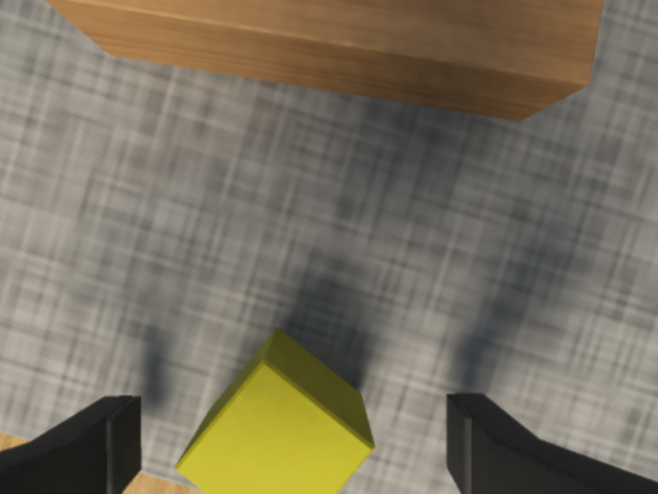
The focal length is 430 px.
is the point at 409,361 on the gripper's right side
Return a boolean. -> true
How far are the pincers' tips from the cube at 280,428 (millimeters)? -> ~23 millimeters
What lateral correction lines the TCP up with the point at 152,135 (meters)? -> left: 0.046 meters
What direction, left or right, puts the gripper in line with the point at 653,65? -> right
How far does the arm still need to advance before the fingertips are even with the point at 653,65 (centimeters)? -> ~1.3 centimeters
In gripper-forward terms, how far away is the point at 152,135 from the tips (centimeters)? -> ~1.1 centimeters
